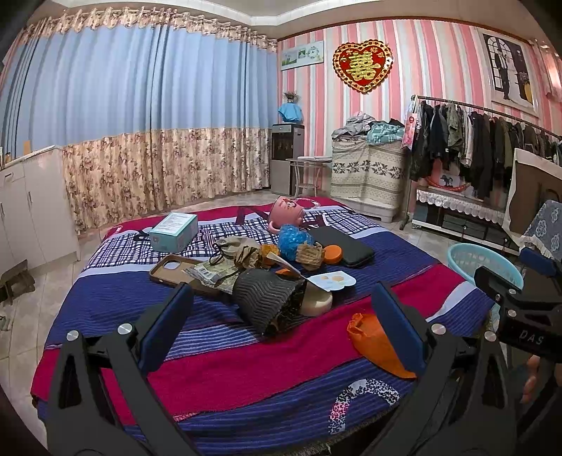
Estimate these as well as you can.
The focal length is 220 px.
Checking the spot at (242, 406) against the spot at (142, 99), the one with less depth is the spot at (242, 406).
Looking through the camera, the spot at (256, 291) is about 0.25 meters away.
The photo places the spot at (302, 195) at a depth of 2.99 meters.
